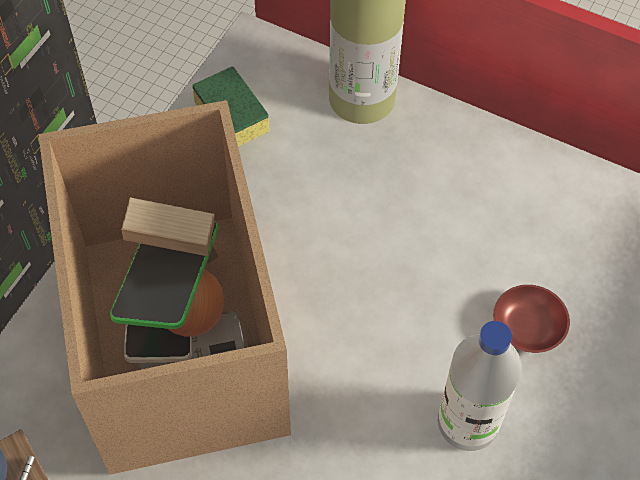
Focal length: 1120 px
I'm trying to tell which is farther from the camera, the bowl at 533,317 or the point at 137,112.
point at 137,112
Can you see whether the bottle at 479,388 or the sponge at 239,103 is farther from the camera?
sponge
Order the point at 378,133 and the phone at 159,286 by distance to the camera: which is closest?
phone at 159,286
What's the z-distance of the point at 242,149 from the camera, in m?
1.4
Quick one: depth of the point at 103,161, in m?
1.2
How far is the point at 637,394 from where the picture was taken, in m?
1.3
Can you estimate how far the phone at 159,286 is from the sponge at 239,103, in m?
0.4
Does the point at 254,128 lie beyond 0.7 meters of the camera? True or false?
true
